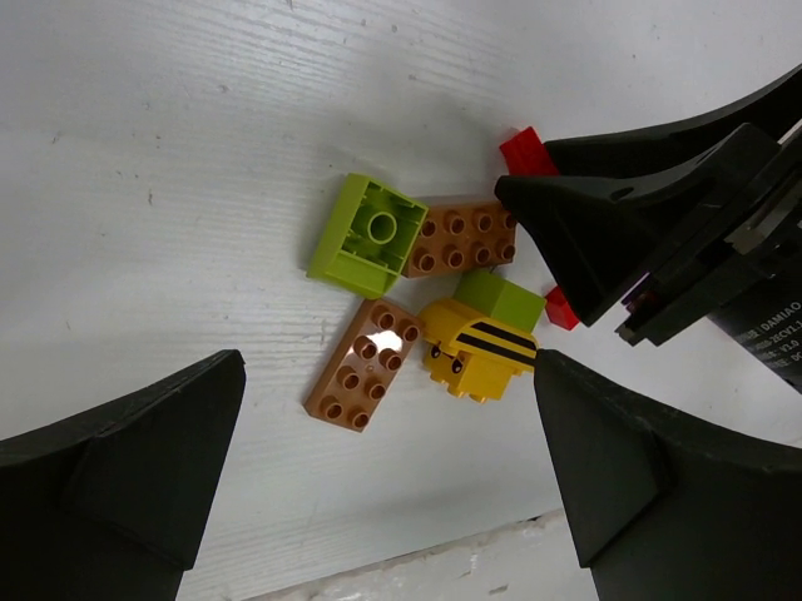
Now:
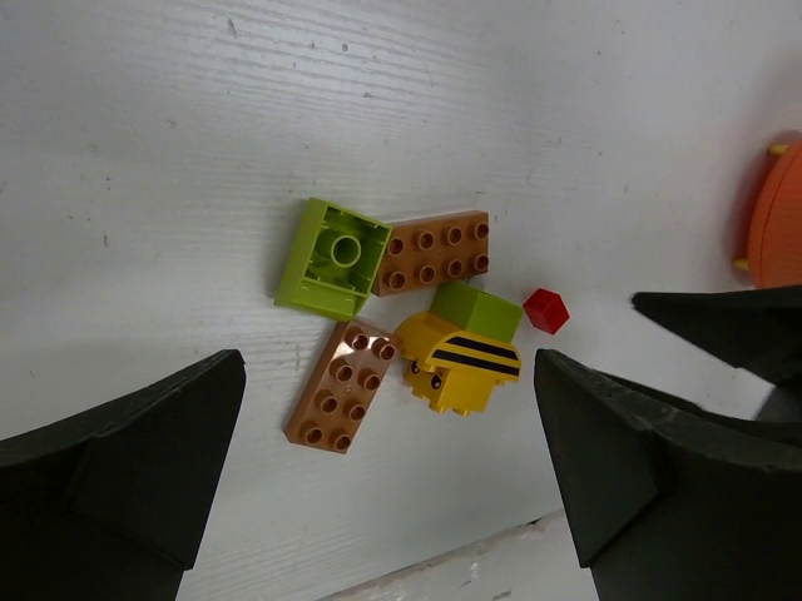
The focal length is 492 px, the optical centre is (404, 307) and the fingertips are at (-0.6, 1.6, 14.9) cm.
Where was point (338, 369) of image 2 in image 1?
[363, 347]
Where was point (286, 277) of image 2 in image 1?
[320, 250]
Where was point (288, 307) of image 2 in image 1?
[320, 280]
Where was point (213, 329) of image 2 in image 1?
[245, 297]
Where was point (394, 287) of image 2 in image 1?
[423, 269]
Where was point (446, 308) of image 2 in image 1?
[470, 295]
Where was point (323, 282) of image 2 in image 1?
[359, 256]
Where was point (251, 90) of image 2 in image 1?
[301, 63]
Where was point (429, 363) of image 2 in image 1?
[453, 346]
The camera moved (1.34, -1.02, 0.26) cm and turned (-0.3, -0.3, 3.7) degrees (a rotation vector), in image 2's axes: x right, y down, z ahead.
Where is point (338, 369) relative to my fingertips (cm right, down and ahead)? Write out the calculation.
Match in image 1: (363, 347)
Lens distortion: small
Corrected for the turn = (363, 347) rotated by (0.3, 0.3, -3.7) degrees = (368, 347)
Disparity in x = 368 - 338 = 30 px
Pixels from centre = 368 - 404 = -36 px
Depth = (focal length * move right - pixels from centre * move ahead) / disparity = (492 * 1.34 - (-36) * 0.26) / 30 = (659.28 - (-9.36)) / 30 = 668.64 / 30 = 22.3 cm
Right of the camera = (x - centre x) * depth / focal length = (338 - 404) * 22.3 / 492 = -3.0 cm
Down from the camera = (y - centre y) * depth / focal length = (369 - 307) * 22.3 / 492 = 2.8 cm
Offset = (right, down, depth) - fingertips = (-3.0, 2.8, 22.3) - (-0.6, 1.6, 14.9) = (-2.4, 1.2, 7.4) cm
Is that point where the fingertips would close? no
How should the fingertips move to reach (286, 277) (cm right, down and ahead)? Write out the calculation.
Match in image 1: (320, 250)
Lens distortion: small
Corrected for the turn = (320, 250) rotated by (0.3, 0.3, -3.7) degrees = (319, 253)
Disparity in x = 319 - 286 = 33 px
Pixels from centre = 319 - 404 = -85 px
Depth = (focal length * move right - pixels from centre * move ahead) / disparity = (492 * 1.34 - (-85) * 0.26) / 33 = (659.28 - (-22.1)) / 33 = 681.38 / 33 = 20.6 cm
Right of the camera = (x - centre x) * depth / focal length = (286 - 404) * 20.6 / 492 = -4.9 cm
Down from the camera = (y - centre y) * depth / focal length = (277 - 307) * 20.6 / 492 = -1.3 cm
Offset = (right, down, depth) - fingertips = (-4.9, -1.3, 20.6) - (-0.6, 1.6, 14.9) = (-4.3, -2.9, 5.7) cm
Is that point where the fingertips would close? no
